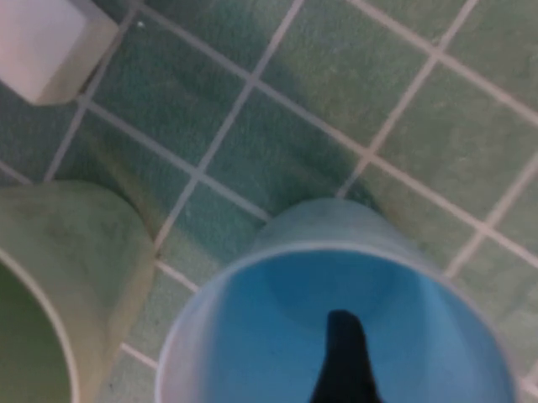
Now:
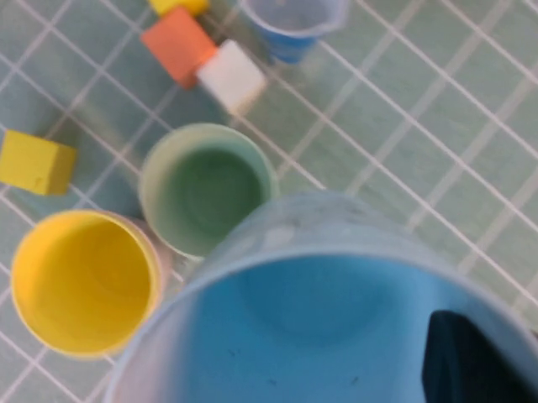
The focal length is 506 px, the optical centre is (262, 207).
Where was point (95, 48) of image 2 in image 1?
out of view
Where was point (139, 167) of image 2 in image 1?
out of view
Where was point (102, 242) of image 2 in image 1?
out of view
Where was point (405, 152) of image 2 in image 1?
[434, 115]
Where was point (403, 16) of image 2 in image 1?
out of view
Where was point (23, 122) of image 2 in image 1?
out of view
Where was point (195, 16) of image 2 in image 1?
out of view
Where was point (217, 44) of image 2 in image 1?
out of view
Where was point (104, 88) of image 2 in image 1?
out of view
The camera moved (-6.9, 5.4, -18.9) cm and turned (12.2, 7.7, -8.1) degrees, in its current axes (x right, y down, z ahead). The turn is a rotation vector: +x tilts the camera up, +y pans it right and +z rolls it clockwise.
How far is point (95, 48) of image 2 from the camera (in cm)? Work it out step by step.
Match in image 1: out of view, so can't triangulate
Depth ≈ 37.2 cm
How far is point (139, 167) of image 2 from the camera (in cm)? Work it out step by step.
Match in image 1: out of view, so can't triangulate
Depth ≈ 37.5 cm
